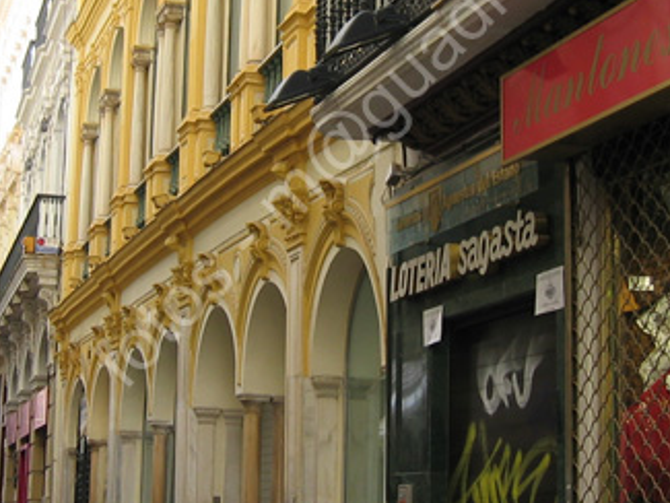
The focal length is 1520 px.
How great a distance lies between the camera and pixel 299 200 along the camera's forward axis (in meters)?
12.9

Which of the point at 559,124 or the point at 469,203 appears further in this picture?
the point at 469,203

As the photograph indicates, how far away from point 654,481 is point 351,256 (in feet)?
17.3

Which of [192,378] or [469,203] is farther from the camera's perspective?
[192,378]

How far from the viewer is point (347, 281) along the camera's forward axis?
12517 mm

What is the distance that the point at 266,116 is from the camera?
45.4 feet

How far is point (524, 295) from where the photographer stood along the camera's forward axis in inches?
343

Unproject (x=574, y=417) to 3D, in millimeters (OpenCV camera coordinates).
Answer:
(1239, 859, 7926)

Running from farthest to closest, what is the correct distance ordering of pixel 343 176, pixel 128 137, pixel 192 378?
pixel 128 137 → pixel 192 378 → pixel 343 176

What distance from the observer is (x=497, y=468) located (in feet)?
29.8

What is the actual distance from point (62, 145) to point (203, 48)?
1143 centimetres

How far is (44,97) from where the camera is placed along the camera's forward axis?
102ft

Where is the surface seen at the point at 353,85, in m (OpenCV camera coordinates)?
(0.13, -1.12, 10.27)

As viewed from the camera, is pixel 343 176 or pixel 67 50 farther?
pixel 67 50

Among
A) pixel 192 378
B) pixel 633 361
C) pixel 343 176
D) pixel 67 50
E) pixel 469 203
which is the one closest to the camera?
pixel 633 361

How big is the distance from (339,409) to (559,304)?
15.6 feet

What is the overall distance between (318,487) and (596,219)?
5.11 meters

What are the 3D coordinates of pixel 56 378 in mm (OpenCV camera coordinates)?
(-4686, 2132, 25548)

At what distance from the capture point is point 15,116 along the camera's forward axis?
37.3 m

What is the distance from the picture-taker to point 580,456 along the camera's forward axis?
7.88 m

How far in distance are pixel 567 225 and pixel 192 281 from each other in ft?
28.9

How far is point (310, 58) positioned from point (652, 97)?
20.3 ft

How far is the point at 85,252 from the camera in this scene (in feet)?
78.9
